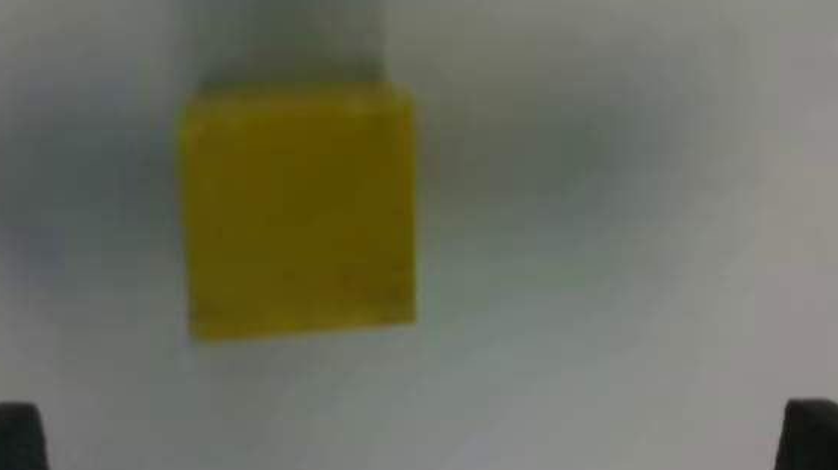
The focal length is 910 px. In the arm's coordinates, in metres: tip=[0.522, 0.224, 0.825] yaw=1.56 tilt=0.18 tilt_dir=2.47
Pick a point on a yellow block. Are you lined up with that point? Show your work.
Yellow block: pixel (298, 224)
Going straight down, the gripper lands at: (390, 314)
Gap right in the image: about -0.016 m
Gap up in the image: about 0.018 m
Image right, in the arm's axes = (cos(yaw), sin(yaw)) = (cos(1.56), sin(1.56)) = (0.011, 1.000)
Image up, in the arm's axes = (-sin(yaw), cos(yaw)) = (-1.000, 0.011)
Move = gap right * image right + gap up * image up = -0.016 * (0.011, 1.000) + 0.018 * (-1.000, 0.011) = (-0.018, -0.016) m
New position = tip + move = (0.522, 0.224) + (-0.018, -0.016) = (0.504, 0.208) m
Length of the move = sqrt((-0.018)^2 + (-0.016)^2) = 0.024 m
Lined up (within 0.02 m)? 0.024 >= 0.02, so no
